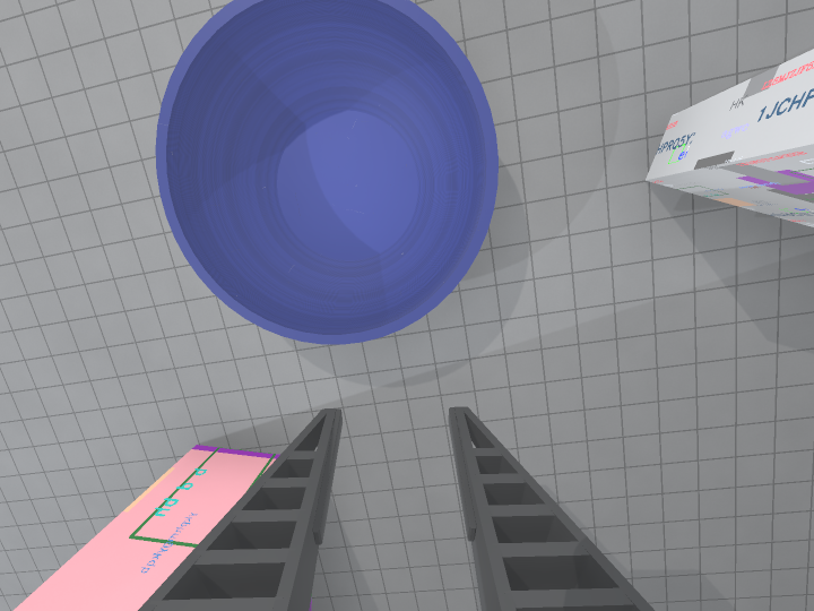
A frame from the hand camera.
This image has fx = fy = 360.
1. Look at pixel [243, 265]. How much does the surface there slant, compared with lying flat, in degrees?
58
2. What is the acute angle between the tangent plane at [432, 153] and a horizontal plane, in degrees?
42
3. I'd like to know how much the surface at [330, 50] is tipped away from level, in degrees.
51
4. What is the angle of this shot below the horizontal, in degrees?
77
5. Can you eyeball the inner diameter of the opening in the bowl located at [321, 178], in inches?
5.3
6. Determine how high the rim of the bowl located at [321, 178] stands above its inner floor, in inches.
1.7
